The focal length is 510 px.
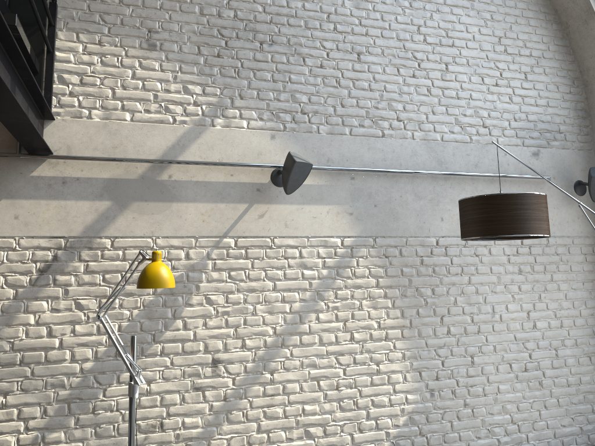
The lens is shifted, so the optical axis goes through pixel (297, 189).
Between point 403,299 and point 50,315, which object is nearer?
point 50,315

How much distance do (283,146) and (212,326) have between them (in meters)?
1.37

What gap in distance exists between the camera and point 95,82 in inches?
137

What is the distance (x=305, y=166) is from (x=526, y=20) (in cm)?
275

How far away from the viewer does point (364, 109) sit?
4.08m

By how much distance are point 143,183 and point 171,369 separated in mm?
1245

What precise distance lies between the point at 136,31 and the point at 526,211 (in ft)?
9.43

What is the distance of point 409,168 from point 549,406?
225cm

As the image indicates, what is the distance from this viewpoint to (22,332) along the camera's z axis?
10.3ft

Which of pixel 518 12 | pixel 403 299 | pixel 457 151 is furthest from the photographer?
pixel 518 12

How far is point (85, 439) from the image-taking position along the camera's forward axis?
10.3 feet

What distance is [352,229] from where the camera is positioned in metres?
3.89

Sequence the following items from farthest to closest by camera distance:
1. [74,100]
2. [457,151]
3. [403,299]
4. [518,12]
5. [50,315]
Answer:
[518,12]
[457,151]
[403,299]
[74,100]
[50,315]

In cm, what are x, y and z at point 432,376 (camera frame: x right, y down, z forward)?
(103, 142, 390)

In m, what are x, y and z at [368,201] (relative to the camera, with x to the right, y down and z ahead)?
(0.54, 0.09, 3.97)

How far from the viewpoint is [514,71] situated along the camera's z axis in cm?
461

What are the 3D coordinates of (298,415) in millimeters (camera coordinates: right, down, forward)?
(10, 1567, 3566)

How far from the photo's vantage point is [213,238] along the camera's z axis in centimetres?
357

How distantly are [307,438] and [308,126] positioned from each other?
87.8 inches

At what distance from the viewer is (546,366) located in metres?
4.22

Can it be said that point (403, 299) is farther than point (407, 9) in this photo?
No

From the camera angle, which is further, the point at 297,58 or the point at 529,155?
the point at 529,155

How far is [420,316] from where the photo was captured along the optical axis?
395 centimetres
